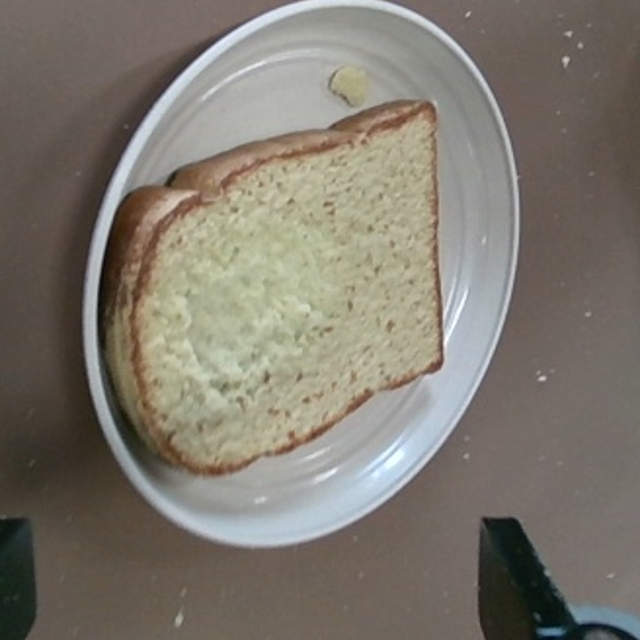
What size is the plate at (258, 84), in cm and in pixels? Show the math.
True span ≈ 19.9 cm
Opposite edges: (211, 539), (390, 2)
Span in pixels = √((390 - 211)² + (539 - 2)²) = 566 px
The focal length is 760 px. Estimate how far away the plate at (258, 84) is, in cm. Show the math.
Depth = focal length · true span / span in pixels = 760 · 19.9 / 566 = 26.7 cm
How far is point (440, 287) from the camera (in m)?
0.310
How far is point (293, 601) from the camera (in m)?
0.327
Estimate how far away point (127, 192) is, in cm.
23.3
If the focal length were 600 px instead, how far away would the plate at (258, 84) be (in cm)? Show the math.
Depth = focal length · true span / span in pixels = 600 · 19.9 / 566 = 21.1 cm
